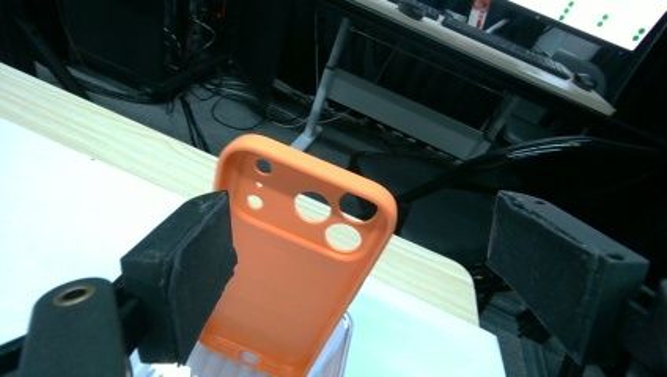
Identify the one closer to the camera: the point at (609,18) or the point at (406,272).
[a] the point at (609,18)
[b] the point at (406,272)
[b] the point at (406,272)
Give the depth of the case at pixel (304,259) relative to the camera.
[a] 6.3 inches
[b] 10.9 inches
[a] 6.3 inches
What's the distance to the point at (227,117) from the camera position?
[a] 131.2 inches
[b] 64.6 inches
[b] 64.6 inches
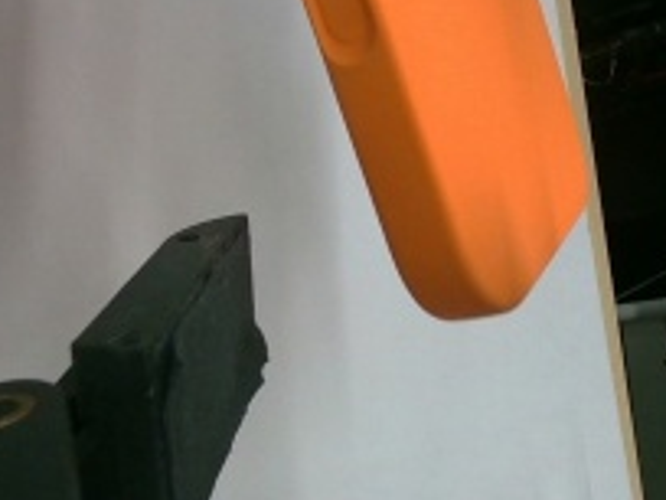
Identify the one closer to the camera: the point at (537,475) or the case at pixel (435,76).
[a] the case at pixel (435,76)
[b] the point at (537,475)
[a] the case at pixel (435,76)
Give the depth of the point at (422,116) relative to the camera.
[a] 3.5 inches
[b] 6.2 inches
[a] 3.5 inches
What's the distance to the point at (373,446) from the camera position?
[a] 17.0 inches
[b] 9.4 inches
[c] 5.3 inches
[b] 9.4 inches
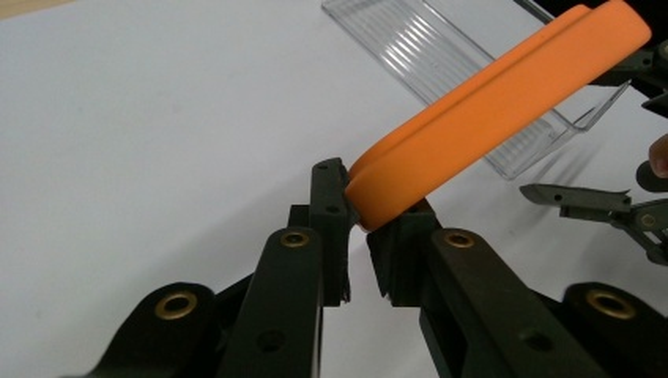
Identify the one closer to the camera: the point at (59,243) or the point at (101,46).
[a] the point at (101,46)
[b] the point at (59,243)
[b] the point at (59,243)
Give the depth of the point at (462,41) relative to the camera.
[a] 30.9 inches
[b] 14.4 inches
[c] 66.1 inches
[b] 14.4 inches
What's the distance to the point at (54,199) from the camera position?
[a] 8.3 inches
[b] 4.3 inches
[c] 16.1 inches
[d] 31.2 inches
[a] 8.3 inches
